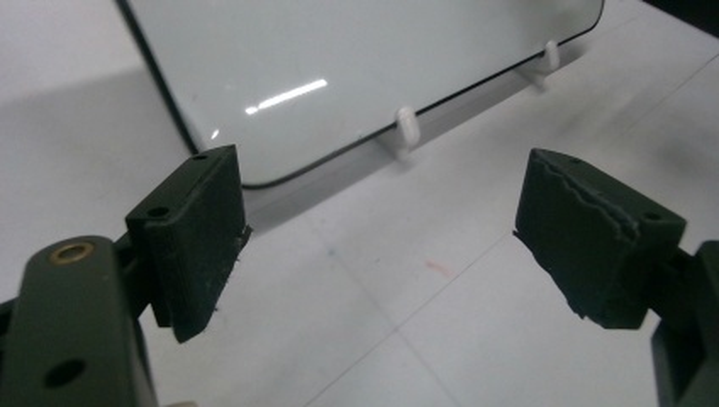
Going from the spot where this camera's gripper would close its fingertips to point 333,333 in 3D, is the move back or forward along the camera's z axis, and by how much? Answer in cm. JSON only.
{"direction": "forward", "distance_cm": 6.0}

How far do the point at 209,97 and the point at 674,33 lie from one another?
1.779ft

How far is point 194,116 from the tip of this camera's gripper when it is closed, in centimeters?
9.0

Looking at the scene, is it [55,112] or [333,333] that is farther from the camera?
[55,112]

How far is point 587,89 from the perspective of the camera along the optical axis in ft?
1.078

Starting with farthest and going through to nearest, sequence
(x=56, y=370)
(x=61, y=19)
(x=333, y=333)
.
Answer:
1. (x=61, y=19)
2. (x=333, y=333)
3. (x=56, y=370)

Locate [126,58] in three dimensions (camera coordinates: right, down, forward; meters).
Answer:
(-0.158, -0.099, 0.247)

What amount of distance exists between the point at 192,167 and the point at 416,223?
144 mm

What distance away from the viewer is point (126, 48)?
0.830 feet

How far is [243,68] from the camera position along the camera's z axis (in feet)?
0.523

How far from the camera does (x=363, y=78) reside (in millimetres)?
197

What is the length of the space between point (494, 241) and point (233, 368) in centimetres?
15.2

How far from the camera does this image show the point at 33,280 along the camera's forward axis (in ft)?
0.198

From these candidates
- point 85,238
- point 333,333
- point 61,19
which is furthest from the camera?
point 61,19

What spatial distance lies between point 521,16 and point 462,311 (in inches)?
8.76

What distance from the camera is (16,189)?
181 millimetres

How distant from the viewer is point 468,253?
20.6cm

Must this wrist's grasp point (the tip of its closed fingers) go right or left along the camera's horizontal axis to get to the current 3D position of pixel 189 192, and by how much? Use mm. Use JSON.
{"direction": "left", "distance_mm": 41}

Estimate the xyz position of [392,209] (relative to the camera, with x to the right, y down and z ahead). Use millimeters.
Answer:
(19, 3, 214)

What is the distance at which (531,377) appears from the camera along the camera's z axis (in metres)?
0.172

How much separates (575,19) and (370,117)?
244 mm

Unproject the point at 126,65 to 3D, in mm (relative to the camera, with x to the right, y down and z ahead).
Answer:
(-156, -93, 244)

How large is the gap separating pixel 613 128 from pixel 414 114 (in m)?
0.196

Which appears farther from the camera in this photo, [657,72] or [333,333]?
[657,72]

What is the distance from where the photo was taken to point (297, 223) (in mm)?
198

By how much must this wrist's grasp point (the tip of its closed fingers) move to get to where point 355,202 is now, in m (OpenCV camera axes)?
(-0.007, 0.004, 0.104)

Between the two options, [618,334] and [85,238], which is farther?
[618,334]
